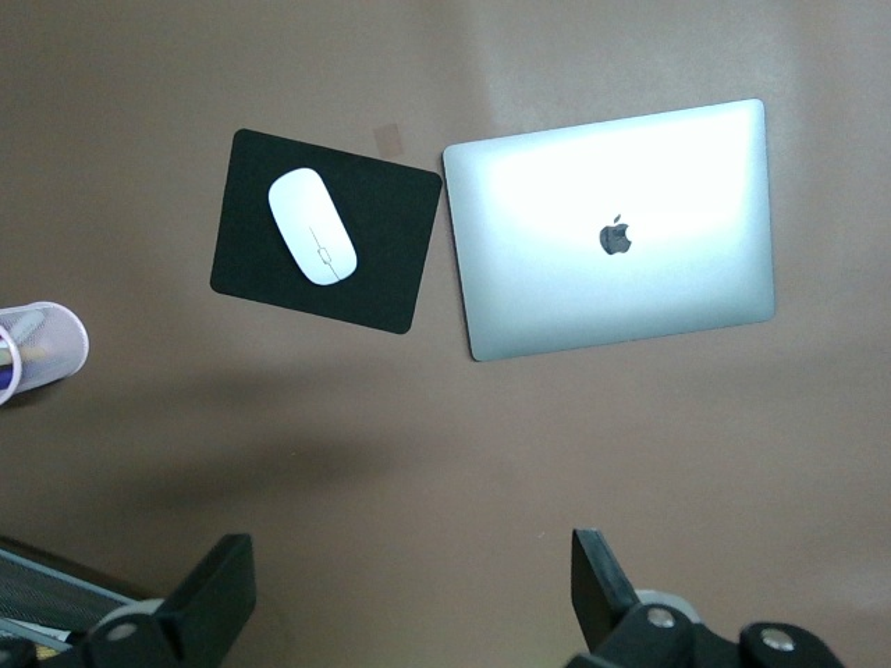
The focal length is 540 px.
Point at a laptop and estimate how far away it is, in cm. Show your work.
Position in the image: (614, 230)
Edges: (456, 254), (769, 208)
Apparent size = sqrt((769 - 456)**2 + (254 - 208)**2) = 316 px
Physical size ~ 30.4 cm
Depth = focal length * physical size / apparent size = 540 * 30.4 / 316 = 51.9 cm
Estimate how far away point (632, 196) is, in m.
0.514
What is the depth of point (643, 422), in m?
0.556
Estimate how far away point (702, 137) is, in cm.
50.4
